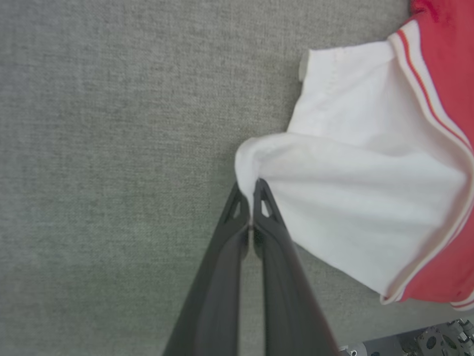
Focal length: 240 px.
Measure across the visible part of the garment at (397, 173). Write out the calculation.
Actual size: about 14.8 cm
Edge pixels: (397, 31), (397, 300)
Apparent size = 300 - 31 = 269 px
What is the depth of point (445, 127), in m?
0.12
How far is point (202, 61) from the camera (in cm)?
10.1
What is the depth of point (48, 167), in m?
0.09
